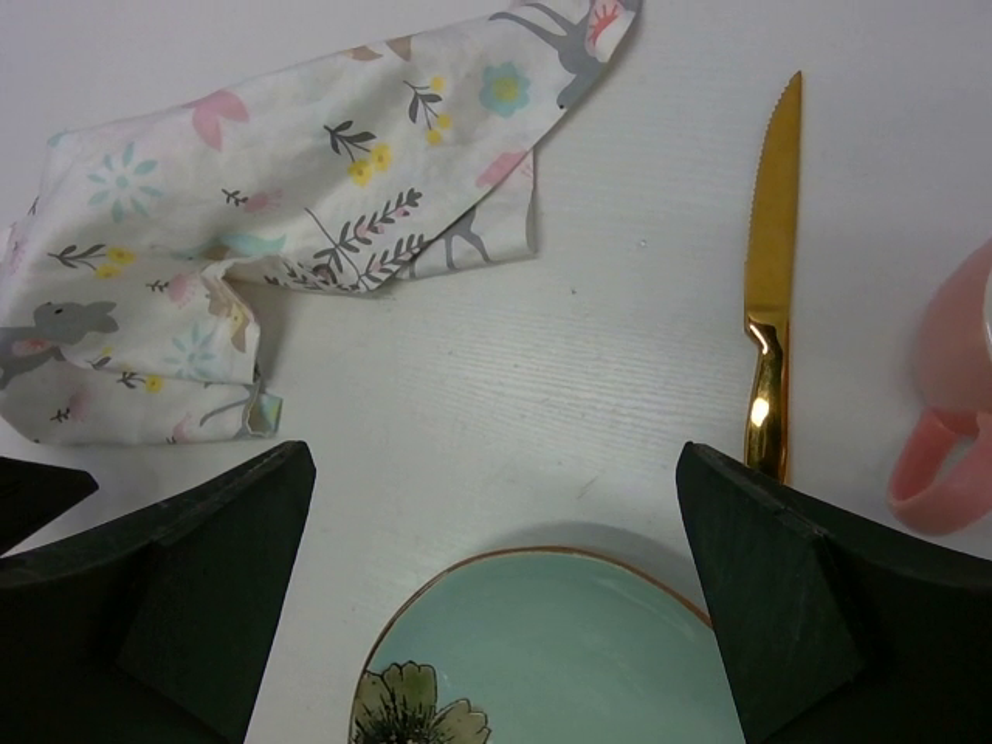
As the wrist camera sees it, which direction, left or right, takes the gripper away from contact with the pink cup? left
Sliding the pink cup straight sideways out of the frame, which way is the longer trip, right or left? left
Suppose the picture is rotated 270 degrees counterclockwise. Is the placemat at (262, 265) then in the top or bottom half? top
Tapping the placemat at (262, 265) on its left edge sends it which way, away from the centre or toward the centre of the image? toward the centre
